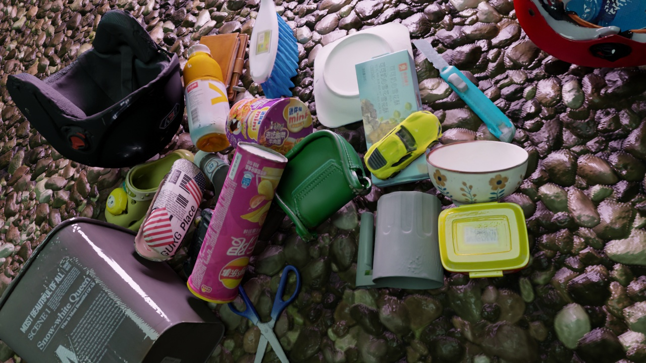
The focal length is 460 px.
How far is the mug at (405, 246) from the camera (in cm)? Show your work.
Edge pixels: (399, 191), (399, 288)
Real span across the view ≈ 12.0 cm
Apparent span = 288 − 191 = 97 px
Depth = focal length × real span ÷ apparent span = 460 × 12.0 ÷ 97 = 56.9 cm
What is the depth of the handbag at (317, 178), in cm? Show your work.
Edge pixels: (282, 209), (354, 150)
Real span across the view ≈ 12.7 cm
Apparent span = √((354 − 282)² + (209 − 150)²) = 93 px
Depth = focal length × real span ÷ apparent span = 460 × 12.7 ÷ 93 = 62.8 cm
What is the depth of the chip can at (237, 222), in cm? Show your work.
Edge pixels: (264, 146), (206, 301)
Real span across the view ≈ 22.2 cm
Apparent span = √((264 − 206)² + (301 − 146)²) = 165 px
Depth = focal length × real span ÷ apparent span = 460 × 22.2 ÷ 165 = 61.9 cm
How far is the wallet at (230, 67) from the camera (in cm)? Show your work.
Edge pixels: (201, 36), (233, 99)
Real span across the view ≈ 12.7 cm
Apparent span = √((233 − 201)² + (99 − 36)²) = 71 px
Depth = focal length × real span ÷ apparent span = 460 × 12.7 ÷ 71 = 82.3 cm
